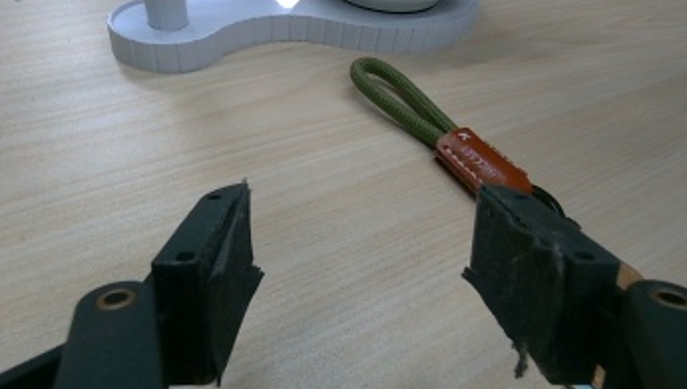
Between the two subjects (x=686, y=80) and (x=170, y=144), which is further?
(x=686, y=80)

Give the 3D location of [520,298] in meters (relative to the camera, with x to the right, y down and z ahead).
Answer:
(0.033, 0.019, 0.082)

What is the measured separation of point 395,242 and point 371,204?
1.9 cm

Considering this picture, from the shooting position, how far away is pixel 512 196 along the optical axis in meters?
0.094

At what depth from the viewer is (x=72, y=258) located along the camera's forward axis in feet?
0.430

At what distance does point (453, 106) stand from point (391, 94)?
0.032m

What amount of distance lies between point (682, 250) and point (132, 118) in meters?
0.229

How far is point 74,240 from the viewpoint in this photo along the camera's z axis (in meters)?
0.135

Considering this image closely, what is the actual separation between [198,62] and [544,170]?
0.562 ft

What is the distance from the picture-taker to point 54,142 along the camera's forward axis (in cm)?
16.4

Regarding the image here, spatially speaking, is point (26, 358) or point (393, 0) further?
point (393, 0)

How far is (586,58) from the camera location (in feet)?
0.927

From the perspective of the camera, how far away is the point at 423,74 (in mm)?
239

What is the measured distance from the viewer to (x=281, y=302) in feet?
0.435

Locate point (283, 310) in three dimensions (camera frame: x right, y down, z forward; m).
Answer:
(-0.018, 0.035, 0.131)

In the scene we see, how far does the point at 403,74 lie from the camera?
218 mm

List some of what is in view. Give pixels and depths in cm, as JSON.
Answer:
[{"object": "keychain", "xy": [445, 140], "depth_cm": 18.4}]

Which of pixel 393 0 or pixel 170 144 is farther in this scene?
pixel 393 0
